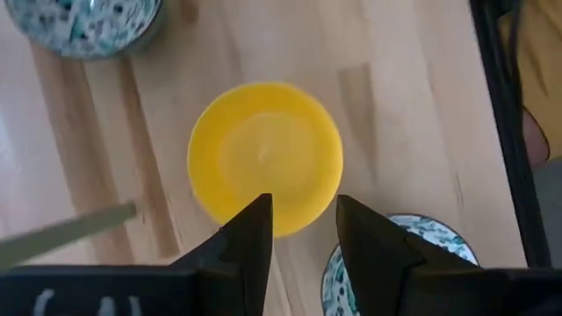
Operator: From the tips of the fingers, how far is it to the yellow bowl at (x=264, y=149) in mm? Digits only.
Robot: 157
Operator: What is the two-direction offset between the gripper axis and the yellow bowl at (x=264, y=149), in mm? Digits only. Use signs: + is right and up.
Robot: [-28, -24]
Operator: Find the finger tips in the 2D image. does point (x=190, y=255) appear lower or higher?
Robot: lower
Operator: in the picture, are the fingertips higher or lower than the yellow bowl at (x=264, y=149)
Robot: lower
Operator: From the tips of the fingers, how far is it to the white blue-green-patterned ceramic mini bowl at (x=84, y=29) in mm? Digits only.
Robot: 265
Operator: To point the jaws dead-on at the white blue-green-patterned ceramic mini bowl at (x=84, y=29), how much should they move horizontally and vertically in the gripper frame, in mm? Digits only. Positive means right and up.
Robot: [-185, 79]
